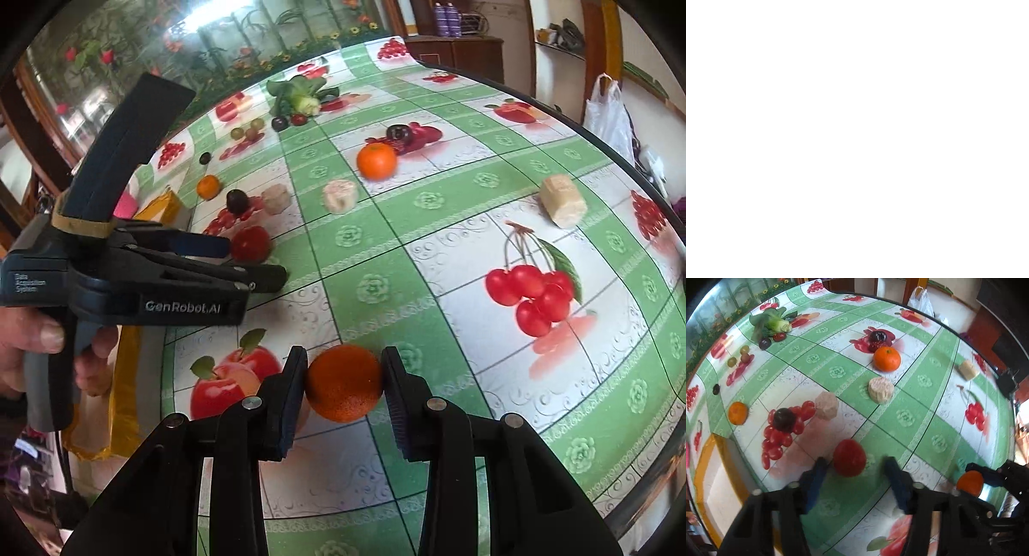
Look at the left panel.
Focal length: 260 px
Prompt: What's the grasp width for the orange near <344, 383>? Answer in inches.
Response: Around 1.2 inches across.

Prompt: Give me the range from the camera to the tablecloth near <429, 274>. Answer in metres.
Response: Approximately 0.153 metres.

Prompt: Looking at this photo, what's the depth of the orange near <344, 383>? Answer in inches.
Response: The depth is 3.9 inches.

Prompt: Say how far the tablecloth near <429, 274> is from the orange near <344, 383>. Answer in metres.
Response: Just about 0.087 metres.

